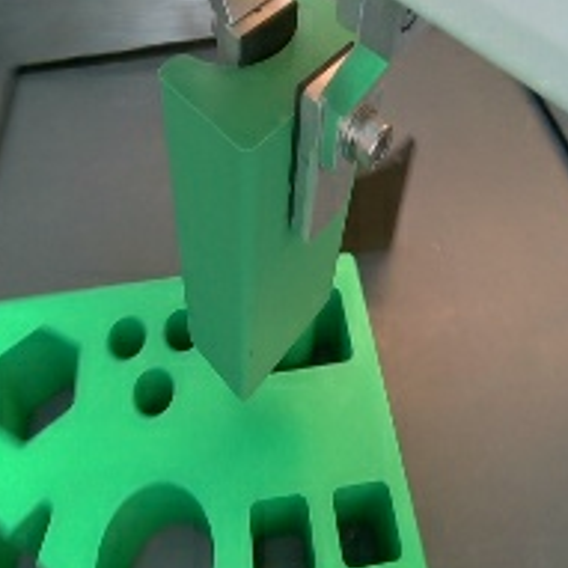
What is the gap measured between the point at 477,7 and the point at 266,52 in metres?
0.078

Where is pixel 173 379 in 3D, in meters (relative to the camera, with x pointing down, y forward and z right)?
(0.038, 0.246, -0.059)

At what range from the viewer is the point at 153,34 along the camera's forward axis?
1.511 ft

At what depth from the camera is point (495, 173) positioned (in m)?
0.393

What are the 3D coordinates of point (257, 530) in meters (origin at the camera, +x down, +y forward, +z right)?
(0.094, 0.238, -0.014)

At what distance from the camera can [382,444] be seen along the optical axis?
232 mm

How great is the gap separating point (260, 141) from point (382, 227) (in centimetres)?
23.6

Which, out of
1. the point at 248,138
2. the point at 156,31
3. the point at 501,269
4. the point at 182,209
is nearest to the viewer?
the point at 248,138

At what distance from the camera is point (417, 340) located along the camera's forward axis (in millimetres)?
318

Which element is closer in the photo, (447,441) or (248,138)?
(248,138)

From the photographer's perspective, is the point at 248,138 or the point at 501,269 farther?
the point at 501,269

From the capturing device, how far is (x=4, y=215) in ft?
1.199

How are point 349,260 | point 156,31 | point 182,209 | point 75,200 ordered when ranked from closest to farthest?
1. point 182,209
2. point 349,260
3. point 75,200
4. point 156,31

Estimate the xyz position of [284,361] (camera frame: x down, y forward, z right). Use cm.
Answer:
(3.5, 28.1, 0.0)

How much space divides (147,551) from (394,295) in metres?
0.202

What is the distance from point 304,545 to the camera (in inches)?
9.43

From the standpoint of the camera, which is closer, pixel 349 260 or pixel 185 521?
pixel 185 521

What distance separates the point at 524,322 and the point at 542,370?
0.091 feet

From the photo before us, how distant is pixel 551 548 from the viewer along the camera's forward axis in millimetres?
259

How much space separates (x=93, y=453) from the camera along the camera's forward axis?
0.226 m

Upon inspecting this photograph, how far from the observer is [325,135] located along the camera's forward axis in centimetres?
11.9

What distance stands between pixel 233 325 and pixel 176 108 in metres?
0.063

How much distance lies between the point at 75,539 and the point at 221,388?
8.6cm
